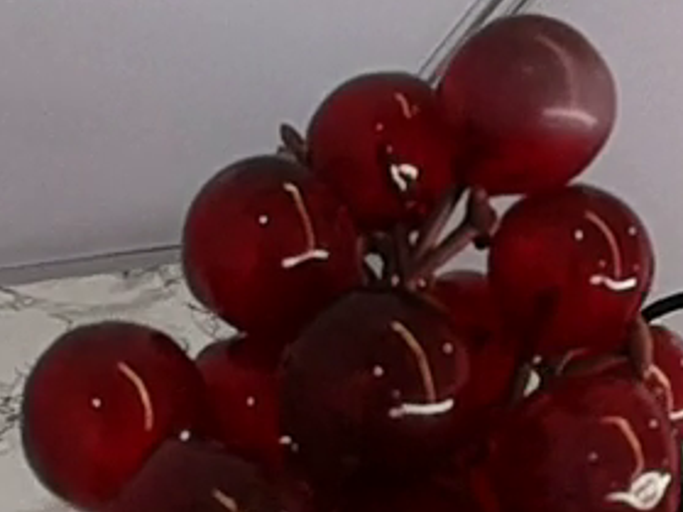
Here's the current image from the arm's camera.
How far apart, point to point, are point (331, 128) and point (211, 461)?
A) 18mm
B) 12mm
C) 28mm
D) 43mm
D
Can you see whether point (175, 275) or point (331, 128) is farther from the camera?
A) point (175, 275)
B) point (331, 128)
A
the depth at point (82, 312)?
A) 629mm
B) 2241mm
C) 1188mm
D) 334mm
A
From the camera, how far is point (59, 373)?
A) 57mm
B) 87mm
B
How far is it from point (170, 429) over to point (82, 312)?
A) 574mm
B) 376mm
A
